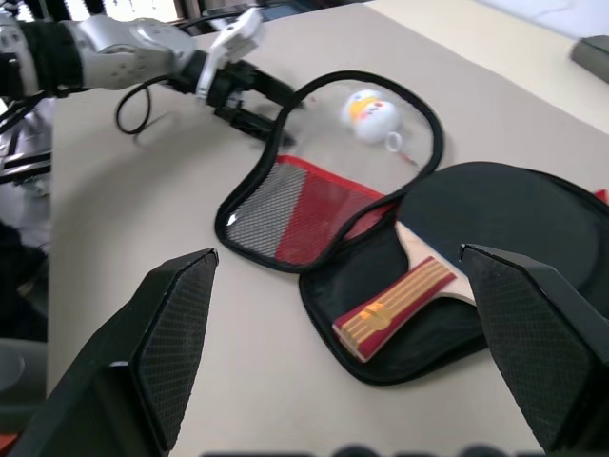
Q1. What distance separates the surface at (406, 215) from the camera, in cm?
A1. ~32.6 centimetres.

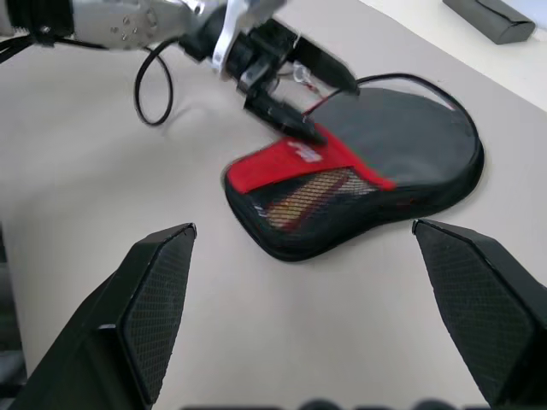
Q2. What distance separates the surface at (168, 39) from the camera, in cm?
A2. ~30.2 centimetres.

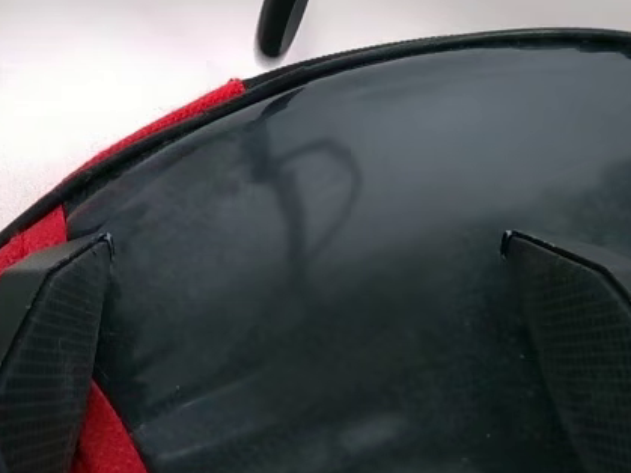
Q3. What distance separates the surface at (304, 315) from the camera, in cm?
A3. ~10.0 centimetres.

